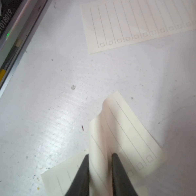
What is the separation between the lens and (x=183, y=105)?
0.343 ft

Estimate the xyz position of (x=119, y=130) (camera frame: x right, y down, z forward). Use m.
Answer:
(0.020, 0.029, 0.105)

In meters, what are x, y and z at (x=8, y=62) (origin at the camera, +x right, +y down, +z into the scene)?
(-0.108, -0.040, 0.137)

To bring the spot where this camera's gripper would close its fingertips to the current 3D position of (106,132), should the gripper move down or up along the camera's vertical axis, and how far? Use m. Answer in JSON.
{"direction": "up", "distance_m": 0.020}

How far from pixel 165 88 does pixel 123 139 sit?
65 millimetres

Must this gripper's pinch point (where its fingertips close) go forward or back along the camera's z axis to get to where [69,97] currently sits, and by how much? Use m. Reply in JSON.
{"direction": "forward", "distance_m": 0.022}

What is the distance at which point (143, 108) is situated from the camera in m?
0.11

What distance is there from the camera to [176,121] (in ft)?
0.33

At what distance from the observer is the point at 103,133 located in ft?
0.32

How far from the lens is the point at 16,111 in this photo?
0.393 ft

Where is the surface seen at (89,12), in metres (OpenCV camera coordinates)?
(-0.011, -0.103, 0.142)

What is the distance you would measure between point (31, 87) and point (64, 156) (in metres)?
0.08

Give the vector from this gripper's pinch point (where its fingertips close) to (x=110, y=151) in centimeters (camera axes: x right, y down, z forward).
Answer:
(0.8, -0.5, 0.6)

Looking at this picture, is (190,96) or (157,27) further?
(157,27)

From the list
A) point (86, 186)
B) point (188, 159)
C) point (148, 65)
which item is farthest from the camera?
point (148, 65)

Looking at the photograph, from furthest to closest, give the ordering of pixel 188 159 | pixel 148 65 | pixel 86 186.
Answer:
1. pixel 148 65
2. pixel 188 159
3. pixel 86 186

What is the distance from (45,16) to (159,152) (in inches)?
7.82

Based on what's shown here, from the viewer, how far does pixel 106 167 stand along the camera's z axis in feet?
0.27

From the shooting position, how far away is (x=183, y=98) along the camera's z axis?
0.348 feet

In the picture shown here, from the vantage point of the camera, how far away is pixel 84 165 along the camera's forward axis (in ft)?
0.26

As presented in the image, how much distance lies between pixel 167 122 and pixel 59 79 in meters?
0.12

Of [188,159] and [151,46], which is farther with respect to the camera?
[151,46]

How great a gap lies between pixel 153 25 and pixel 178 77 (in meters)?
0.07

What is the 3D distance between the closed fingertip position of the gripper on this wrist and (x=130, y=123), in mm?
39

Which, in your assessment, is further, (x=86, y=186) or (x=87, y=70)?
(x=87, y=70)

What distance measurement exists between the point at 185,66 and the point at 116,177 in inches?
4.78

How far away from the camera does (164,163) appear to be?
0.10 m
